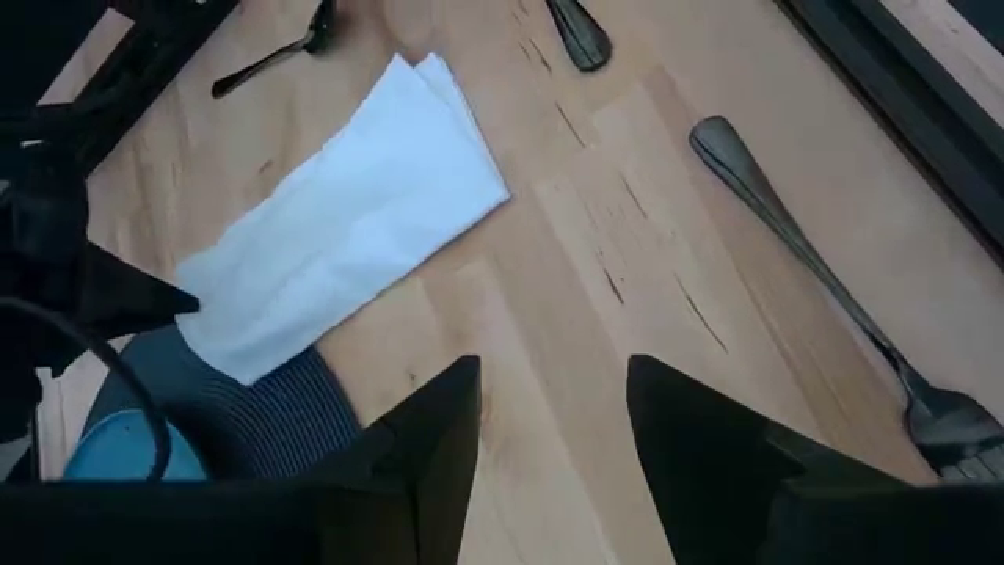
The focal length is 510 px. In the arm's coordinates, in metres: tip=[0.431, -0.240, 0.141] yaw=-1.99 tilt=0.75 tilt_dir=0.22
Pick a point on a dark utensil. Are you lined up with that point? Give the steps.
Dark utensil: at (957, 433)
Spot straight below the gripper: (677, 385)
Offset right in the picture ≈ 0.094 m
Offset up in the picture ≈ -0.017 m
Picture right, in the arm's axes = (cos(yaw), sin(yaw)) = (cos(-1.99), sin(-1.99)) = (-0.407, -0.913)
Picture up, in the arm's axes = (-sin(yaw), cos(yaw)) = (0.913, -0.407)
Move = offset right · picture right + offset up · picture up = 0.094 · (-0.407, -0.913) + (-0.017) · (0.913, -0.407) = (-0.054, -0.079) m
New position = tip + move = (0.431, -0.240) + (-0.054, -0.079) = (0.377, -0.319) m
Length of the move = √((-0.054)² + (-0.079)²) = 0.096 m
Lined up (within 0.02 m)? 0.096 ≥ 0.02, so no
